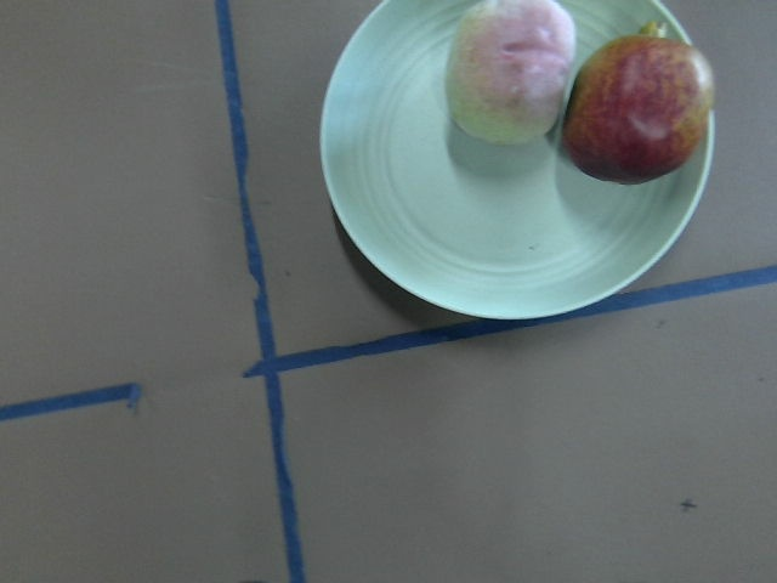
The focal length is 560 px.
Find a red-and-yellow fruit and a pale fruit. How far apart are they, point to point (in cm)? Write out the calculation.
Red-and-yellow fruit: at (639, 108), depth ~ 28.1 cm
Pale fruit: at (511, 66), depth ~ 29.4 cm
Gap across the image ~ 6.6 cm
Depth gap = 29.4 - 28.1 = 1.3 cm
Distance = sqrt(gap across the image**2 + depth gap**2) = sqrt(6.6**2 + 1.3**2) = 6.7 cm
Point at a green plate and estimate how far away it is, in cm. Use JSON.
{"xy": [425, 205], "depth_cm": 35.8}
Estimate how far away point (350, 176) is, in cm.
35.2
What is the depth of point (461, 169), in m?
0.359
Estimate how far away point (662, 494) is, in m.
0.333
